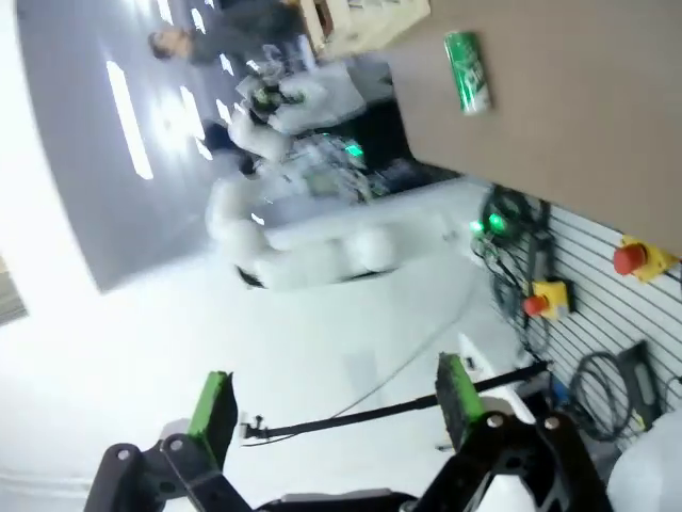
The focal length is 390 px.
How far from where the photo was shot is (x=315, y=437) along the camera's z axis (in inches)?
85.82

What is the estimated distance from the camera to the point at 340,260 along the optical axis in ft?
3.082

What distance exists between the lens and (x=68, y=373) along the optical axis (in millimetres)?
1944

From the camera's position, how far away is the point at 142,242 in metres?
2.415

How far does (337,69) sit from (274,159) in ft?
3.061

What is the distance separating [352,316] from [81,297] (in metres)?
1.519

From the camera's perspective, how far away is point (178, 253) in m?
2.955

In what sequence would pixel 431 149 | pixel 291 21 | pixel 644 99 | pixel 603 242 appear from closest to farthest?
pixel 644 99 → pixel 603 242 → pixel 431 149 → pixel 291 21

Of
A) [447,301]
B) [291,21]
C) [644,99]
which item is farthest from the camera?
[447,301]

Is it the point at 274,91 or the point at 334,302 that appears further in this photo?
the point at 334,302

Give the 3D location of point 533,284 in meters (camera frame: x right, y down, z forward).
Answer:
(0.419, 0.046, 0.766)

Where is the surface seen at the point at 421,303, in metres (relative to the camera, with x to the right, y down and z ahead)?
(0.429, 0.217, 2.023)

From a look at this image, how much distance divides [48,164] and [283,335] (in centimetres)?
158.9

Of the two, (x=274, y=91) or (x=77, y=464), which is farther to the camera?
(x=77, y=464)

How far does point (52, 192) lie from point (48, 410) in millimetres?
1611

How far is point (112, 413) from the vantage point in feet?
6.793

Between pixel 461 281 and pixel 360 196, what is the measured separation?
113.6cm

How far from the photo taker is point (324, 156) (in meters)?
2.948

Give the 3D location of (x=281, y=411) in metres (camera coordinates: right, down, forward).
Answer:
(-0.362, 0.897, 2.188)

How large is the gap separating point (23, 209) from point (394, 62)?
2008 millimetres

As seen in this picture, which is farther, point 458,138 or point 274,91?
point 274,91

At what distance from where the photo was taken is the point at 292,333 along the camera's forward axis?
6.549ft

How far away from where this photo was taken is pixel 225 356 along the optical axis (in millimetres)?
2000
